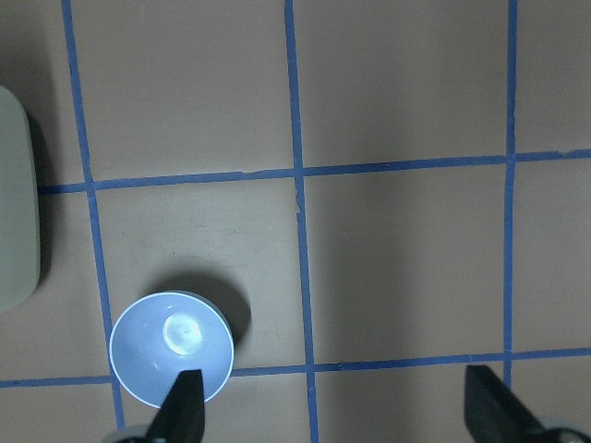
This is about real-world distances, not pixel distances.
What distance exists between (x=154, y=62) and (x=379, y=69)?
24.7cm

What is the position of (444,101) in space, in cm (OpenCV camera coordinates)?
(16.2, -13.4, 47.4)

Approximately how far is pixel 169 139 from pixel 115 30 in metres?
0.129

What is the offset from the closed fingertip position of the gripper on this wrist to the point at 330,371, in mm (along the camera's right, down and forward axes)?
(27, 123, 360)

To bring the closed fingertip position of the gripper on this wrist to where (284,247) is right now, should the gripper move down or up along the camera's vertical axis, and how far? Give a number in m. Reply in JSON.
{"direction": "up", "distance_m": 0.029}

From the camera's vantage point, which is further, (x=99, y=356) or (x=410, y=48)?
(x=99, y=356)

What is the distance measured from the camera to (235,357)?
0.520 meters

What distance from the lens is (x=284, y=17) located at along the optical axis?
46.3 centimetres

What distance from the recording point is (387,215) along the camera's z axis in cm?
49.3

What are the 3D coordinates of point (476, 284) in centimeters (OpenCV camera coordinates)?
(21.1, 7.2, 50.4)

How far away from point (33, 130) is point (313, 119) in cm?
31.5

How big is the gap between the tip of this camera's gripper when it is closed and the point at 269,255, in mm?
344

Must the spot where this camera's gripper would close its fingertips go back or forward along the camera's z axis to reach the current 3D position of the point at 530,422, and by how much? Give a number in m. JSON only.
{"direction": "back", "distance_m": 0.049}

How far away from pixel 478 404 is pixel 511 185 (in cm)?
41.0

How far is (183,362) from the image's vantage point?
0.518m

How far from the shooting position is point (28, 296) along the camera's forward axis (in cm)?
47.5

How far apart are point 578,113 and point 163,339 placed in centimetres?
54.2

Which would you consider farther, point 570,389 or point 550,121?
point 570,389

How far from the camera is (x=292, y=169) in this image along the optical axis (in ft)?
1.595

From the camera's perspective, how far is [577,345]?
514 millimetres

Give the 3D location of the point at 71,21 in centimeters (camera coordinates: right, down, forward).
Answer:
(-24.6, -22.0, 46.4)

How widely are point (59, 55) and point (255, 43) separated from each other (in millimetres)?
216

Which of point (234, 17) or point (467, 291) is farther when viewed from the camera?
point (467, 291)

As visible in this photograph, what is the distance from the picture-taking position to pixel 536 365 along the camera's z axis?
518mm

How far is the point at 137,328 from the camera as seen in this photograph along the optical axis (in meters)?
0.493
